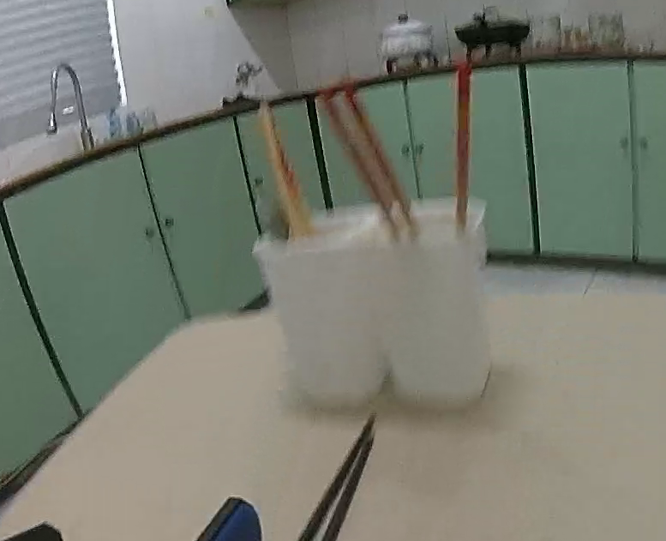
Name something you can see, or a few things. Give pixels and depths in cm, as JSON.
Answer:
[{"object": "white holders", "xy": [381, 324], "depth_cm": 35.0}]

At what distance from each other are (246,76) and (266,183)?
0.78 meters

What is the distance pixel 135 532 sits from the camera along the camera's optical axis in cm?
28.8

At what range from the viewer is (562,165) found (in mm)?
1650

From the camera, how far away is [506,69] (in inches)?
64.99

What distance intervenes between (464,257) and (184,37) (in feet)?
7.91

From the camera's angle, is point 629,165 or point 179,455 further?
point 629,165

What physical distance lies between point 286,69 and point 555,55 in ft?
5.39

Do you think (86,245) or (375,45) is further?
(375,45)

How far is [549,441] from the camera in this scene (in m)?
0.28

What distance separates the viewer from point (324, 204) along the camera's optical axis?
7.629 feet

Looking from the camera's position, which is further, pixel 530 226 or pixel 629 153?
pixel 530 226

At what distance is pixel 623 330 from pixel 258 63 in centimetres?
262.8

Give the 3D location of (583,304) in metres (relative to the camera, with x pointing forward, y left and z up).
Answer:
(0.421, -0.216, -0.026)

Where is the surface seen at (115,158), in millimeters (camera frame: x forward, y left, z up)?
(1520, 689, 362)

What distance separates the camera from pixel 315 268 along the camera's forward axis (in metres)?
0.34

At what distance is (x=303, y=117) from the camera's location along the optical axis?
2.20 metres

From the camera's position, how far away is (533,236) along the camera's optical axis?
1.81m
